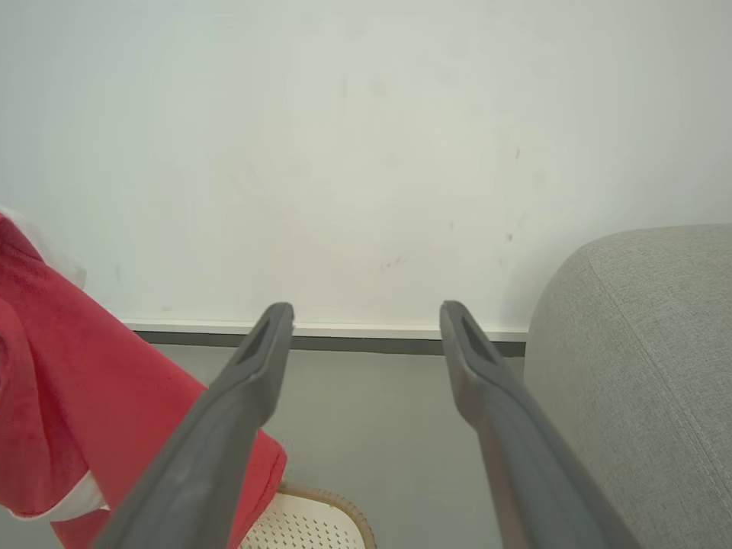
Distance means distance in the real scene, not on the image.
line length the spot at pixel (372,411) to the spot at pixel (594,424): 42.8 centimeters
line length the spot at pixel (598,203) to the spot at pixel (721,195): 16.0 centimeters
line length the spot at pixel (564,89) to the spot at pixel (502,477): 54.2 centimeters
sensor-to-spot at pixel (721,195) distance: 49.2 centimeters
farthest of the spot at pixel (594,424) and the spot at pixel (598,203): the spot at pixel (598,203)
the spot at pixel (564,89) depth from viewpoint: 47.5 centimeters
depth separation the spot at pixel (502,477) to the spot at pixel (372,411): 59.6 centimeters
